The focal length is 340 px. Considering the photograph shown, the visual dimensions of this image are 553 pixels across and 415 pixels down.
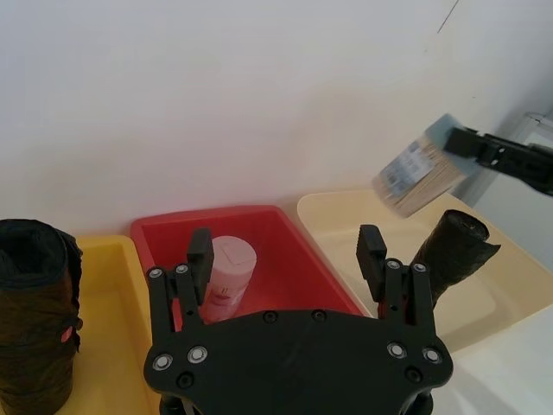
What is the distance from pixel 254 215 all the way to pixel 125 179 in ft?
0.533

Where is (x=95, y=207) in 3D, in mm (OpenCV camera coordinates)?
(-159, -1, 299)

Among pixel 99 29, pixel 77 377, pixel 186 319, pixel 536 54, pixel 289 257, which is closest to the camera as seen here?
pixel 186 319

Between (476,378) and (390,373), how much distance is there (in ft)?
1.531

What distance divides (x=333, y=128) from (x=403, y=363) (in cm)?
36.8

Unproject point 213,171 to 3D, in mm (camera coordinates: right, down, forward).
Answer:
(-66, -39, 360)

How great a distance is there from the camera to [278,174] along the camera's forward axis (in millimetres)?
427

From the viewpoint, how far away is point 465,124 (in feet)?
2.210

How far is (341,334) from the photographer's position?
11.2 cm

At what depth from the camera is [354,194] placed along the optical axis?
0.533m

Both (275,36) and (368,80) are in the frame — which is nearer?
(275,36)

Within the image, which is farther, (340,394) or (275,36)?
(275,36)

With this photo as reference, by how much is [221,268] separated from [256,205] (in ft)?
0.455

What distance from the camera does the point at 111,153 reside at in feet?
0.916

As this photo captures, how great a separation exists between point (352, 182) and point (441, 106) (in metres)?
0.204

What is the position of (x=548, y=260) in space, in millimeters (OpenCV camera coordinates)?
(721, 138, 891)

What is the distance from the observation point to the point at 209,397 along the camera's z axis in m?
0.094

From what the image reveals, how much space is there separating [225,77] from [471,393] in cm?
47.8

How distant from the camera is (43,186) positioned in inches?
10.26

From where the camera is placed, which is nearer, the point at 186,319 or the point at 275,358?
the point at 275,358

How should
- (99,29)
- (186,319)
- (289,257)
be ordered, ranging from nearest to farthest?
(186,319)
(99,29)
(289,257)

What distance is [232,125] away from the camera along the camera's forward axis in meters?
0.339

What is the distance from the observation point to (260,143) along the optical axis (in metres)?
0.376
